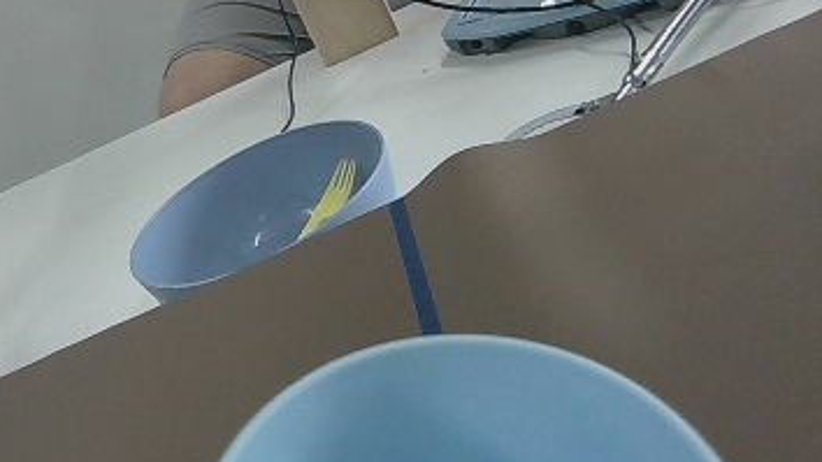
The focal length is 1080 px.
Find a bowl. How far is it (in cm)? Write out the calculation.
Pixel: (242, 212)
Endpoints: (131, 260), (385, 144)
Apparent size = √((385 - 131)² + (260 - 144)²) = 279 px
Actual size ≈ 19.5 cm
Distance = focal length · actual size / apparent size = 1080 · 19.5 / 279 = 75.5 cm
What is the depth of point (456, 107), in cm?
98.2
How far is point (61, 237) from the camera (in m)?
1.122
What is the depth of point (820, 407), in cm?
37.8
